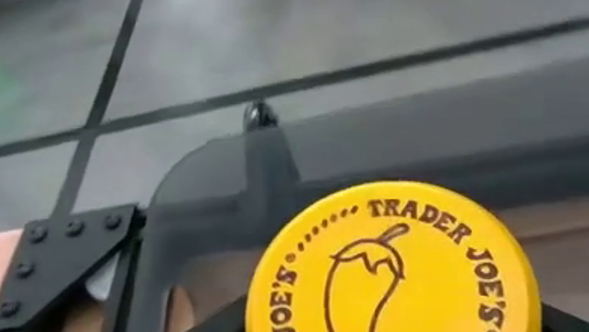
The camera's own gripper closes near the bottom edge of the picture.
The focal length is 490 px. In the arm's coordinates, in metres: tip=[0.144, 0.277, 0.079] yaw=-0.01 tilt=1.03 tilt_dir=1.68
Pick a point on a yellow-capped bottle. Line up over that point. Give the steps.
Yellow-capped bottle: pixel (390, 320)
Going straight down, the gripper lands at: (376, 319)
Error right in the picture ~ 0.005 m
Error up in the picture ~ -0.018 m
Picture right, in the arm's axes = (cos(yaw), sin(yaw)) = (cos(-0.01), sin(-0.01)) = (1.000, -0.010)
Picture up, in the arm's axes = (-sin(yaw), cos(yaw)) = (0.010, 1.000)
Move = error right * picture right + error up * picture up = 0.005 * (1.000, -0.010) + (-0.018) * (0.010, 1.000) = (0.005, -0.018) m
Goal = tip + move = (0.144, 0.277) + (0.005, -0.018) = (0.149, 0.259) m
Distance to move = sqrt(0.005**2 + (-0.018)**2) = 0.019 m
Lined up to begin with (within 0.02 m)? 0.019 < 0.02, so yes
